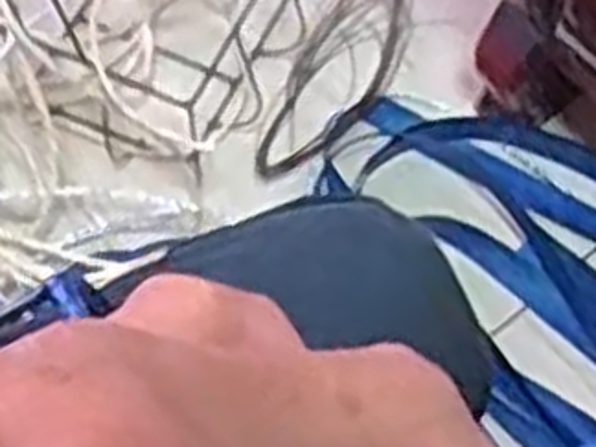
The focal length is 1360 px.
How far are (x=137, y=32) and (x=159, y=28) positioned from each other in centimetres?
2.5

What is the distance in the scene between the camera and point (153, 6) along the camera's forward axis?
1.038m

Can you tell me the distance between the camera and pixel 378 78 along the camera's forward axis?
1014 mm

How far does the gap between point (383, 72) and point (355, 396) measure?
84.4 cm

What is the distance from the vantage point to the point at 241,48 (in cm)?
103.2

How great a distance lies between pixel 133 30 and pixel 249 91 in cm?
10.0

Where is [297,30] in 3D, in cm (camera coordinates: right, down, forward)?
(-0.1, -14.9, 104.8)

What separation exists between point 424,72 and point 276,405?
0.864 meters

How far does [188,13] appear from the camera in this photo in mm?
1064

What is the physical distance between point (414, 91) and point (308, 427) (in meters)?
0.854

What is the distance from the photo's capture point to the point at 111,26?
101.7 cm

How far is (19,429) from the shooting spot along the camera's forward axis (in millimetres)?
154

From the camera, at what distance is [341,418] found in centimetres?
18.6

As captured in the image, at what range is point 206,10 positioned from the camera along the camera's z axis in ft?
3.513

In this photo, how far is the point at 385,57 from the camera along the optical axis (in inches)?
40.44

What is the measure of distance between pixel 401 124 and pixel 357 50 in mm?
89

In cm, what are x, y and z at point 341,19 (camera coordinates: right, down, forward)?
(3.3, -15.6, 104.2)

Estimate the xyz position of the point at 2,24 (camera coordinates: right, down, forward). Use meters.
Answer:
(-0.188, -0.127, 0.866)
